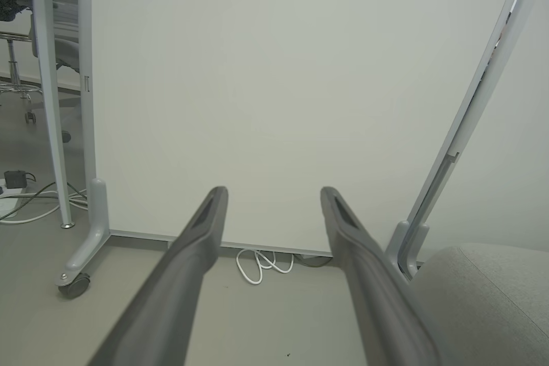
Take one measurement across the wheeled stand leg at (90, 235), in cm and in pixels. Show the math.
Real span ~ 27.2 cm
Edge pixels: (68, 297), (106, 193)
Apparent span = sqrt((106 - 68)**2 + (297 - 193)**2) = 111 px
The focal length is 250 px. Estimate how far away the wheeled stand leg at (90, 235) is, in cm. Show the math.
Depth = focal length * real span / apparent span = 250 * 27.2 / 111 = 61.3 cm
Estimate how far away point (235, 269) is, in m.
0.81
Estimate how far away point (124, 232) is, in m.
0.75
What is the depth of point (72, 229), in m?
0.81
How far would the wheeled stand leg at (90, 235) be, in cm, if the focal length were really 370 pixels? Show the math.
Depth = focal length * real span / apparent span = 370 * 27.2 / 111 = 90.7 cm
